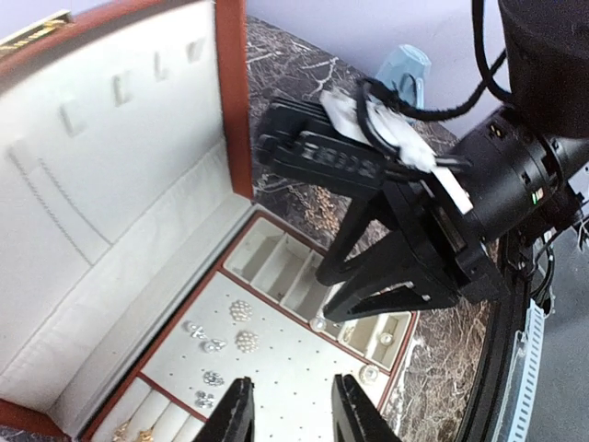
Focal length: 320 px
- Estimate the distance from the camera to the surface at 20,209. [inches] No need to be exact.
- 4 inches
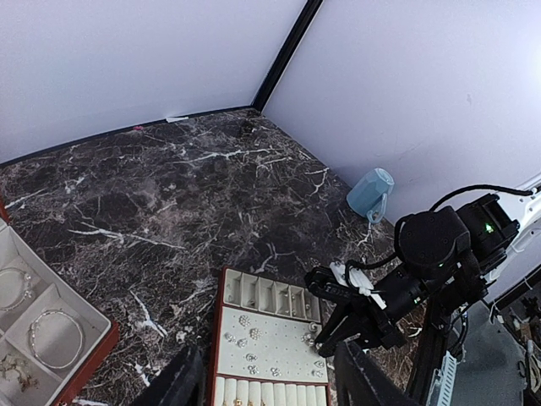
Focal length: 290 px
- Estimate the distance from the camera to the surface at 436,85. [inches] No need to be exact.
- 24 inches
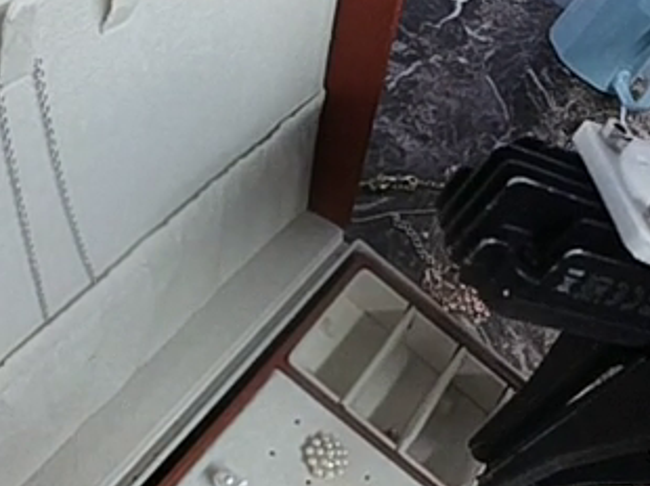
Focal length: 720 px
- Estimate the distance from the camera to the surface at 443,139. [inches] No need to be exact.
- 17 inches
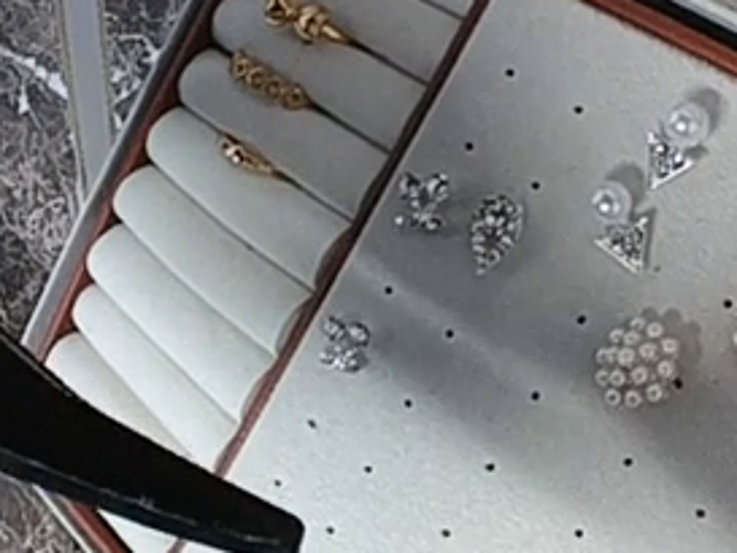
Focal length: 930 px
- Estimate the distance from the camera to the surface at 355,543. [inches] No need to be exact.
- 6 inches
